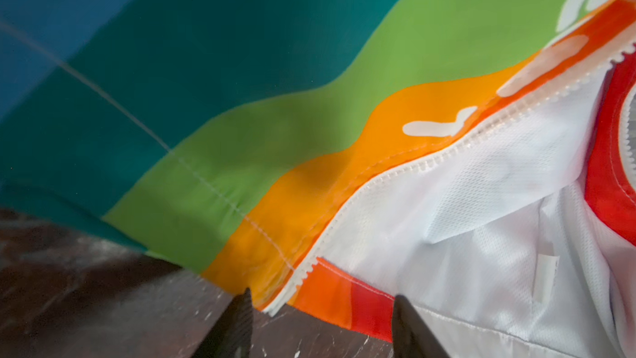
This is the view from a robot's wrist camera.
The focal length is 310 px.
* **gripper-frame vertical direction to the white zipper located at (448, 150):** Up.
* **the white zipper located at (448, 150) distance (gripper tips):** 8.1 cm.
